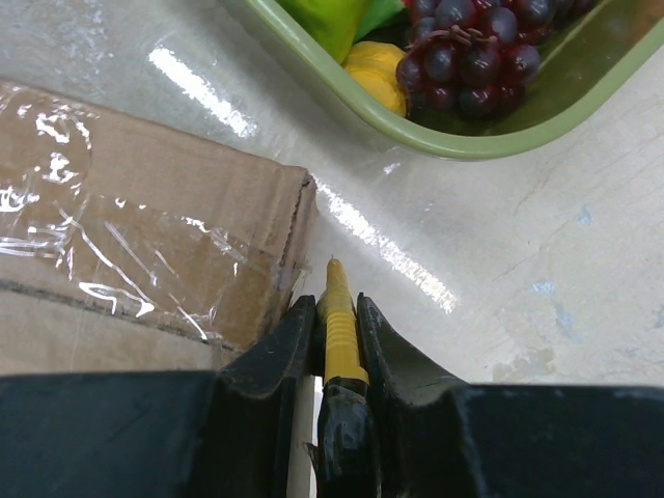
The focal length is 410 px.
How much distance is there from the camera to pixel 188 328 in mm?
112

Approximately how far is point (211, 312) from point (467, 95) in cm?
17.9

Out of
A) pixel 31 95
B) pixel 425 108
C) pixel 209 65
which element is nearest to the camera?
pixel 31 95

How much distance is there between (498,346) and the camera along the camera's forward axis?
35.7 centimetres

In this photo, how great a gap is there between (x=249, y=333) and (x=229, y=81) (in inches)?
10.30

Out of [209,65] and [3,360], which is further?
[209,65]

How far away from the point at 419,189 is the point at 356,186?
52 mm

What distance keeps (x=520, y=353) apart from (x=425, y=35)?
0.27 m

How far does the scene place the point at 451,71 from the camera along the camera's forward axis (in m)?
0.21

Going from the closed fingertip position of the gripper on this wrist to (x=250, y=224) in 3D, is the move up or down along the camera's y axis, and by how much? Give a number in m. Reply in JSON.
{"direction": "up", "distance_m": 0.026}

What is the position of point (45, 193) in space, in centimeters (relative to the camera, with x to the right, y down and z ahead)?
(-7.9, -1.6, 10.8)

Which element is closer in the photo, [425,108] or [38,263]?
[38,263]

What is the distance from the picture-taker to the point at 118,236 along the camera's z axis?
0.360 ft

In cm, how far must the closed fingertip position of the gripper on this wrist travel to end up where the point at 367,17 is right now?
18.7

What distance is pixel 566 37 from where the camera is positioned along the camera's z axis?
268 mm

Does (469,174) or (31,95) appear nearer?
(31,95)

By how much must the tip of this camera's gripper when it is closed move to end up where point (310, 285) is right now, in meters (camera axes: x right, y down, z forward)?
(-0.023, 0.007, 0.189)

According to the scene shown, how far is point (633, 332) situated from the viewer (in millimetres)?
364

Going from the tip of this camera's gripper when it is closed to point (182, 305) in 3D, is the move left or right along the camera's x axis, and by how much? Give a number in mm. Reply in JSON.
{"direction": "left", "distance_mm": 42}

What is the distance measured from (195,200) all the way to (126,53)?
0.27m

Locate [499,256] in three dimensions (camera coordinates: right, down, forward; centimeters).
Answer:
(13.6, 0.1, 34.7)

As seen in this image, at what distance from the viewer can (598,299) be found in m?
0.36

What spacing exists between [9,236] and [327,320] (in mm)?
88

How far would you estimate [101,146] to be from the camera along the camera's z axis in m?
0.11

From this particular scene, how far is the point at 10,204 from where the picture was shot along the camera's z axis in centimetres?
10.7

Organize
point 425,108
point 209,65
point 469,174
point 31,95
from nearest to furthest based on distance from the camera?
1. point 31,95
2. point 425,108
3. point 209,65
4. point 469,174

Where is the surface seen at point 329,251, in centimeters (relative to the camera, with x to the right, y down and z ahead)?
(-0.9, -0.3, 33.6)
